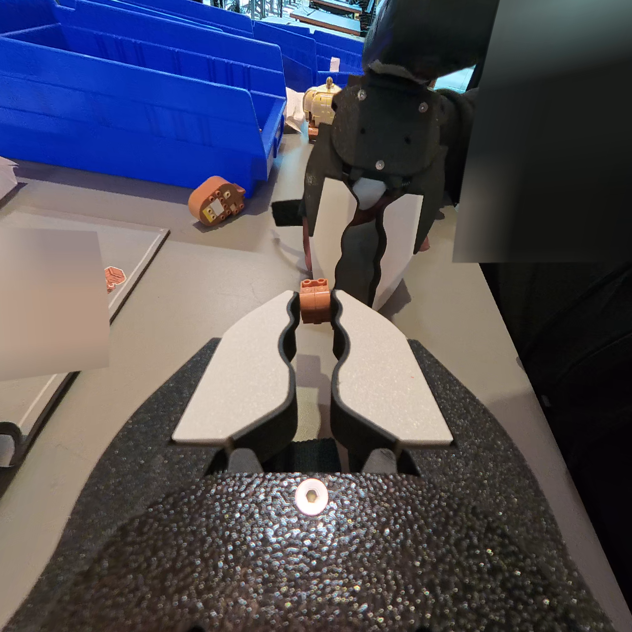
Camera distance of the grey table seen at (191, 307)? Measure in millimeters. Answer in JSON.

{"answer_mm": 204}

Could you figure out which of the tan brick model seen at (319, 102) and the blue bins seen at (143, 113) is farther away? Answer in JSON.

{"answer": "tan brick model"}

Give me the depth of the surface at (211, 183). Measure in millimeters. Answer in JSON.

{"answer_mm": 246}

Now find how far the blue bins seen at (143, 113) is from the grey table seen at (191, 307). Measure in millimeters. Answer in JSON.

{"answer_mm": 185}

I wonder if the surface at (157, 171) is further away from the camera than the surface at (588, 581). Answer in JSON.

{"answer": true}

